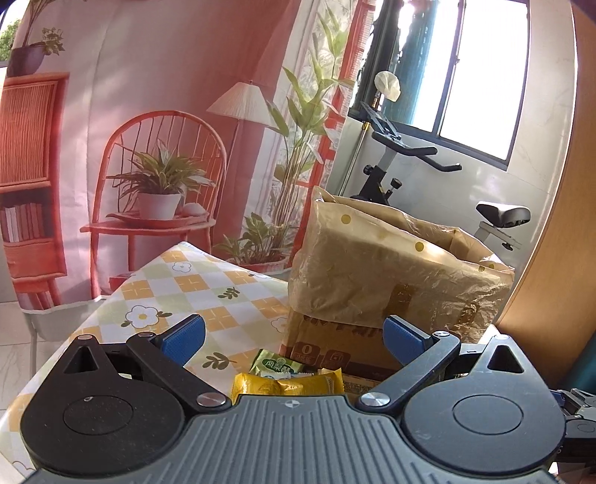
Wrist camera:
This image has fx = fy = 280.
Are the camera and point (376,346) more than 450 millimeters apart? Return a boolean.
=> False
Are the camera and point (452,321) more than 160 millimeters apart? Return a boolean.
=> True
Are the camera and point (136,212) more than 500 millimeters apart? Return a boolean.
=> True
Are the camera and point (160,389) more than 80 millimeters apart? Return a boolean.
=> False
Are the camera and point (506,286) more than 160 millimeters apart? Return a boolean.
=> True
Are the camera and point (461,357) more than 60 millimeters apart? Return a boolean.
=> True
